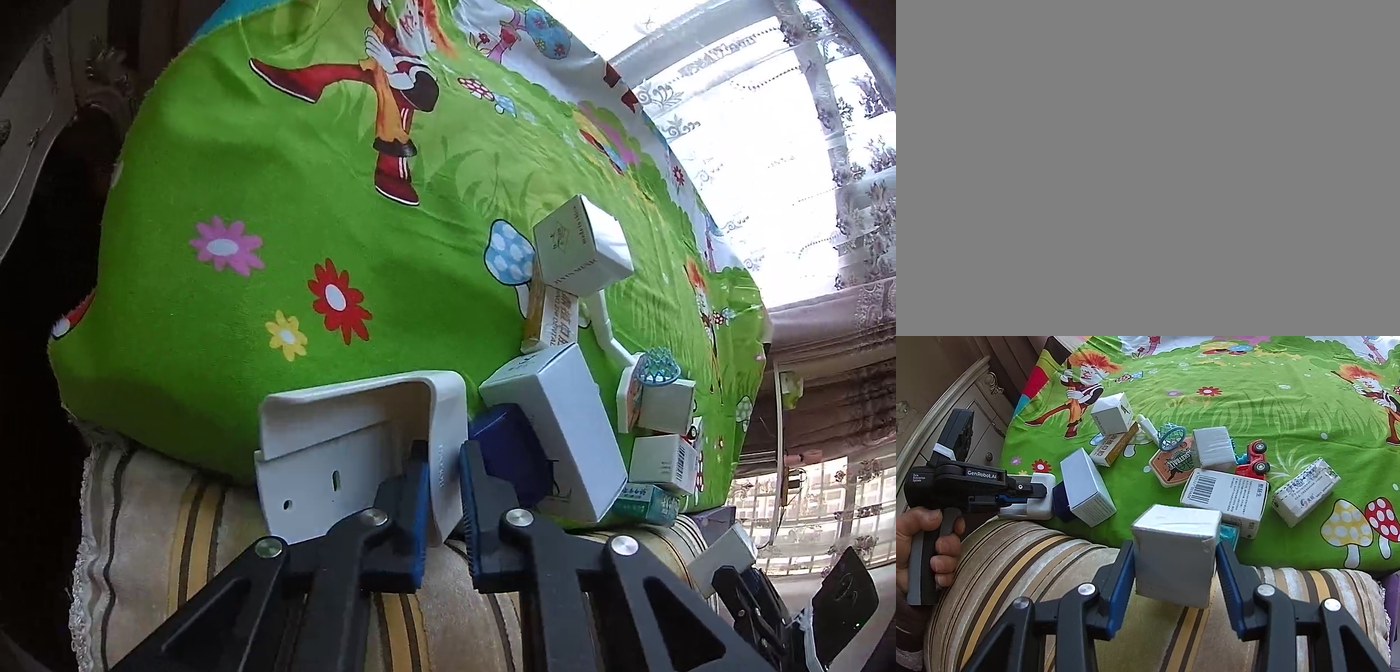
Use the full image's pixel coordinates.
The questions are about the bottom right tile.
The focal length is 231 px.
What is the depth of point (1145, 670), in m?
0.089
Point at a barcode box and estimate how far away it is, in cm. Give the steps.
Pixel: (1223, 492)
Edge pixels: (1182, 492), (1263, 511)
Apparent size = √((1263 - 1182)² + (511 - 492)²) = 83 px
Physical size ≈ 6.9 cm
Depth = focal length · physical size / apparent size = 231 · 6.9 / 83 = 19.2 cm
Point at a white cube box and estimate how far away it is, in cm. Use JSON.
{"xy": [1174, 551], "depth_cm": 10.0}
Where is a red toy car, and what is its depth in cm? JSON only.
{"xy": [1253, 457], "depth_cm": 21.6}
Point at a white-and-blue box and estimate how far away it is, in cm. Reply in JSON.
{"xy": [1086, 487], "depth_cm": 22.1}
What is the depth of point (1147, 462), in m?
0.279
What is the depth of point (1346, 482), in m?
0.210
